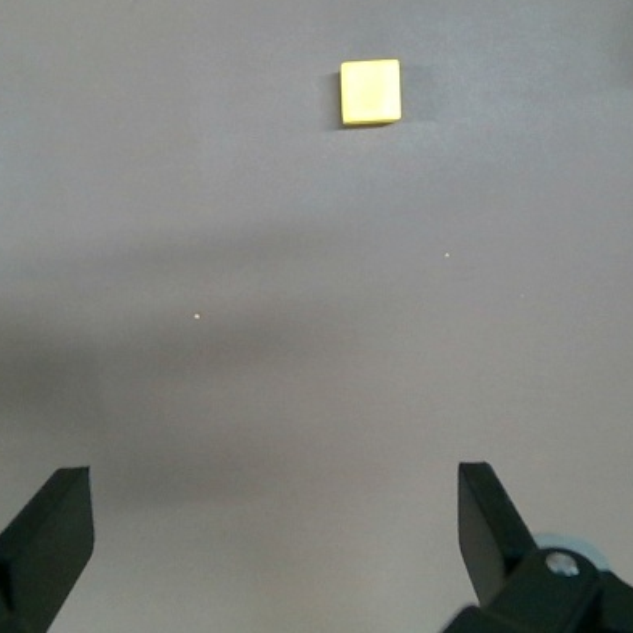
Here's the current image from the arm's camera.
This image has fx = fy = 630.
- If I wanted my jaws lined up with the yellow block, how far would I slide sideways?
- Right: 59 millimeters.
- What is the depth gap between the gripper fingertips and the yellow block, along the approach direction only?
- ~369 millimeters.
